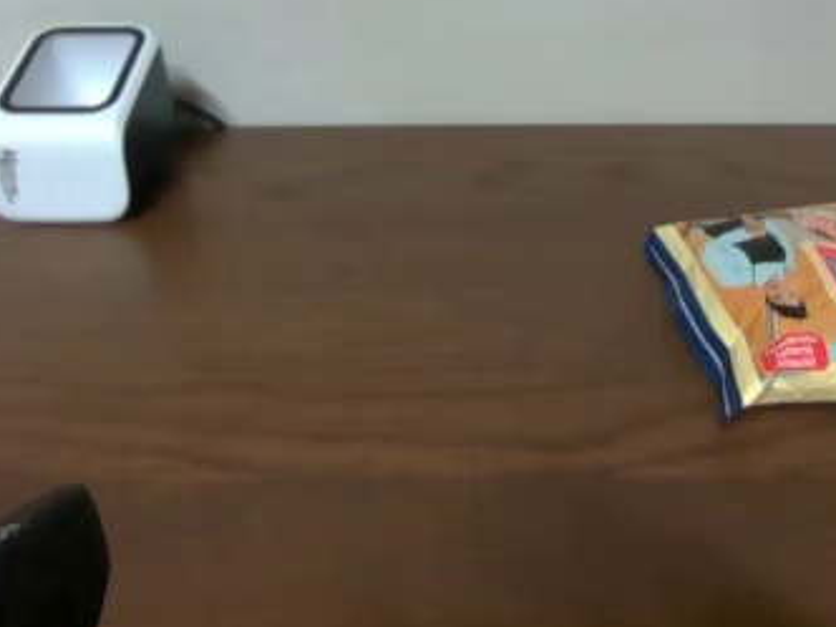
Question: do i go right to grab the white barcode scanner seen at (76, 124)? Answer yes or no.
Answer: no

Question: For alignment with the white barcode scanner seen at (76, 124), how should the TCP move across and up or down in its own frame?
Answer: To line the gripper up with the white barcode scanner seen at (76, 124) in its own frame, it should move 0.238 m to the left and 0.055 m down.

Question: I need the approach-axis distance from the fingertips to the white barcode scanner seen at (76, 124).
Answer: In the pointing direction, the distance still to close between the jaws and the white barcode scanner seen at (76, 124) is 0.371 m.

